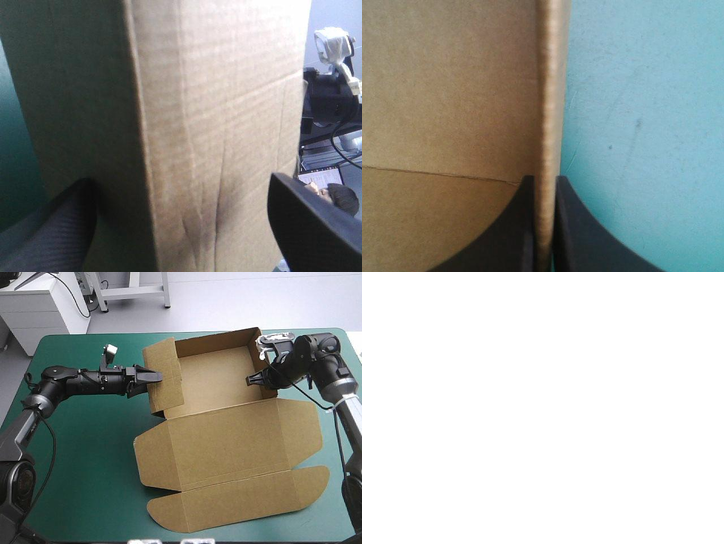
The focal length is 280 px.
gripper tip distance to the box near <215, 113> - 3.8 cm
